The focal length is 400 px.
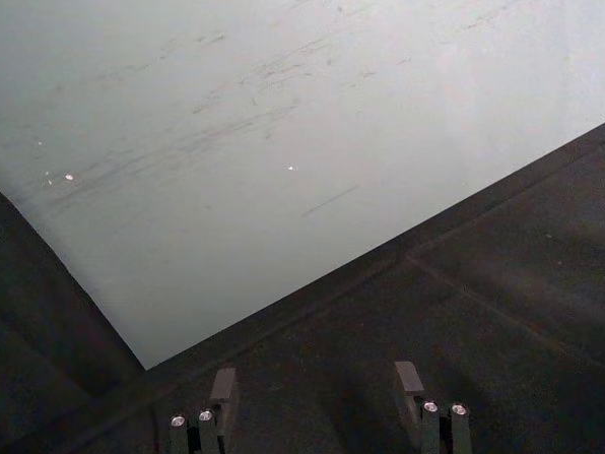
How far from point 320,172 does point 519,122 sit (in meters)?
0.47

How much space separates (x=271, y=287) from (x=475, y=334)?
1.654 feet

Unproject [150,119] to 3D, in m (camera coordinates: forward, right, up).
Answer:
(0.613, -0.235, 0.167)

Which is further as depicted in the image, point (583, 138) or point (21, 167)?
point (21, 167)

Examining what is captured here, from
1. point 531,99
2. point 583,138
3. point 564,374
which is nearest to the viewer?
point 564,374

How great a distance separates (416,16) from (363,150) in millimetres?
253

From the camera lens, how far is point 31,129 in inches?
22.26

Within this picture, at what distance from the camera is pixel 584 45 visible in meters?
0.85

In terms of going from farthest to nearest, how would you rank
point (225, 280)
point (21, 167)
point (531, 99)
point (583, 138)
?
1. point (531, 99)
2. point (225, 280)
3. point (21, 167)
4. point (583, 138)

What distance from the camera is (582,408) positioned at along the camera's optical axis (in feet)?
0.81

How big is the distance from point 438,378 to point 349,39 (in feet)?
1.91

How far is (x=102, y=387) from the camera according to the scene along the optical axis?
2.060 ft

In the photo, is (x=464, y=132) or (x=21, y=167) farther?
(x=464, y=132)

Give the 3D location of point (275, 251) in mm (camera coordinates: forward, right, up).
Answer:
(753, -50, -46)

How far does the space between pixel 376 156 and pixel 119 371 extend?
58.5 cm

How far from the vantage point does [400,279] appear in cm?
38.9

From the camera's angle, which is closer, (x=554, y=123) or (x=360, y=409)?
(x=360, y=409)

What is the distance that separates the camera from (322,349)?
0.35 meters

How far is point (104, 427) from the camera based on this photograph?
363mm

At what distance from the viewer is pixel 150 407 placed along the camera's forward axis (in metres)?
0.36

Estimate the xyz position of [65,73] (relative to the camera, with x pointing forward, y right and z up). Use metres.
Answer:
(0.558, -0.337, 0.218)

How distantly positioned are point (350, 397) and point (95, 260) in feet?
1.71

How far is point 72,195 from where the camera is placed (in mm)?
609
